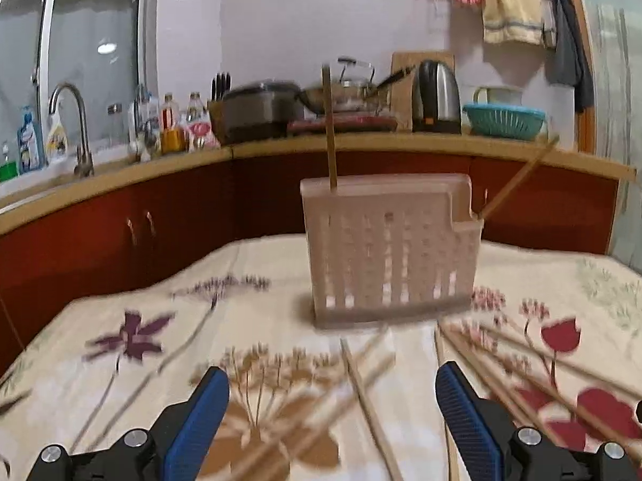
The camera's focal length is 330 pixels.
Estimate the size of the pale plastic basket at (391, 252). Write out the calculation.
True span ≈ 15.8 cm
Edge pixels: (388, 174), (401, 322)
Span in the image = √((401 - 388)² + (322 - 174)²) = 149 px
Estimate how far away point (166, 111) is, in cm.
106.5
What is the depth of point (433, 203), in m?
0.29
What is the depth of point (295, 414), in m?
0.24
